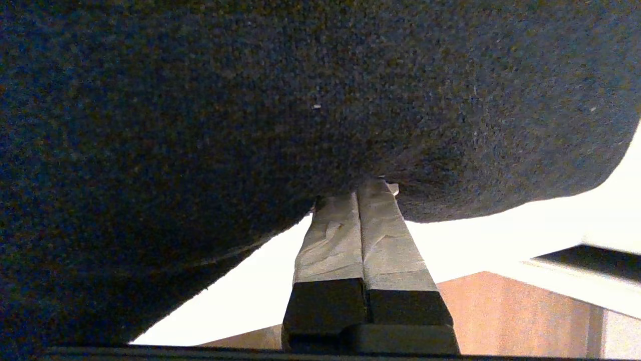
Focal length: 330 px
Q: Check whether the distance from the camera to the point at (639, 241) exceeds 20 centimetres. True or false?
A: True.
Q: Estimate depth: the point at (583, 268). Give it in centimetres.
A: 41.0 centimetres.
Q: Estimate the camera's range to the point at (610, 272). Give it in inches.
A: 15.4 inches.
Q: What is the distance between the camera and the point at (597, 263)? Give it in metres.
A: 0.410 metres.
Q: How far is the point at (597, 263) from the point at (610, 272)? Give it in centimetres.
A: 1.9 centimetres.
